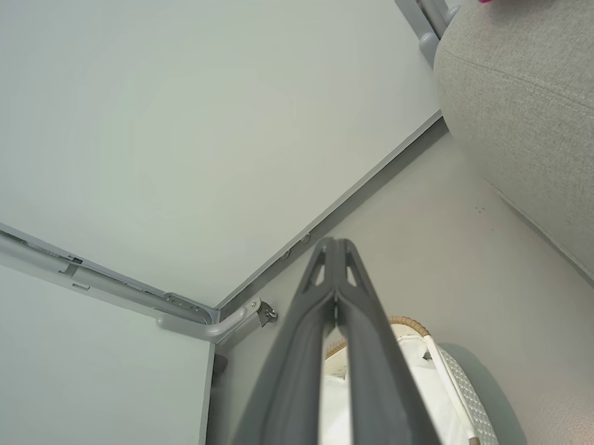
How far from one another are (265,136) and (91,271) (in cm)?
60.6

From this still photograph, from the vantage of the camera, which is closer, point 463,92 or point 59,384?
point 463,92

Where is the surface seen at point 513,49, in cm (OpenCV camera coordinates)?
(19.0, -15.3, 24.5)

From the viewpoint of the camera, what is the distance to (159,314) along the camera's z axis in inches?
34.04

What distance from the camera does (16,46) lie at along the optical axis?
54.4 cm

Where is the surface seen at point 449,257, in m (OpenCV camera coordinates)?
(0.295, 0.068, 0.564)

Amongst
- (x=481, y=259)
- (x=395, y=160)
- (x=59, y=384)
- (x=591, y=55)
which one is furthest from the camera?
(x=395, y=160)

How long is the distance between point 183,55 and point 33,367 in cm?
66.6

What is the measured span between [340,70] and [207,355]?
0.820 metres

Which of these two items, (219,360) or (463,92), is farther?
(219,360)

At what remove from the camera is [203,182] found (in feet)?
2.469

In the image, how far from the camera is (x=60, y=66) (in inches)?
22.52

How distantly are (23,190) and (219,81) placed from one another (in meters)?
0.512

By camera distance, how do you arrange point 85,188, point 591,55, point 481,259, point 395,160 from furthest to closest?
1. point 395,160
2. point 85,188
3. point 481,259
4. point 591,55

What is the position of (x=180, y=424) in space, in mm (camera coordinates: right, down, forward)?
(-270, 472, 722)

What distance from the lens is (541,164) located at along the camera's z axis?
235 mm

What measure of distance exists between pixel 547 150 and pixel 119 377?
0.862m

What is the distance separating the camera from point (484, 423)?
1.059 ft

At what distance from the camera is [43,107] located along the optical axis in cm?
61.4

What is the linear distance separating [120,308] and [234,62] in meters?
0.655

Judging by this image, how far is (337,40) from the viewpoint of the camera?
0.589 m

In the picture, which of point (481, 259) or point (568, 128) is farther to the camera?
point (481, 259)

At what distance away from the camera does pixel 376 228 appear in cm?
75.7
